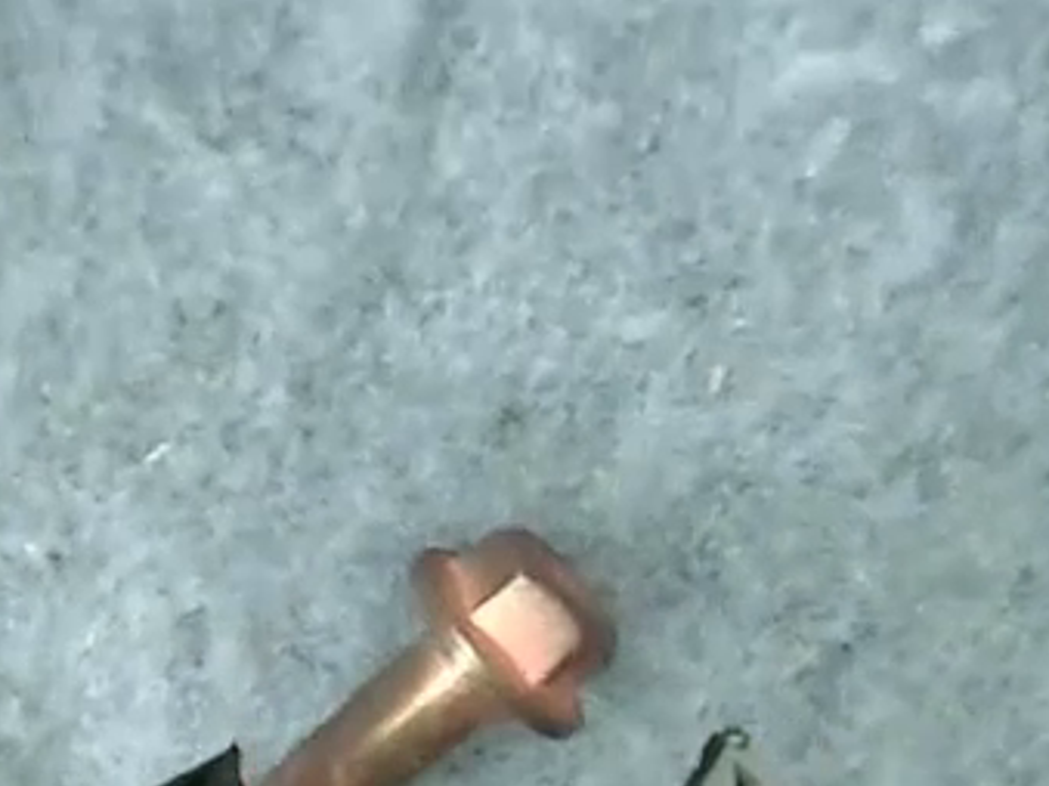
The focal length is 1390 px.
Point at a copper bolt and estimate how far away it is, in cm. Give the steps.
Pixel: (465, 685)
Opposite edges: (264, 773), (588, 592)
Apparent span = sqrt((588 - 264)**2 + (773 - 592)**2) = 371 px
True span ~ 3.6 cm
Distance = focal length * true span / apparent span = 1390 * 3.6 / 371 = 13.5 cm
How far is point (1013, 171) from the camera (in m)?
0.118
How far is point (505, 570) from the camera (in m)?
0.124
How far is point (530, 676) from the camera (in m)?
0.125
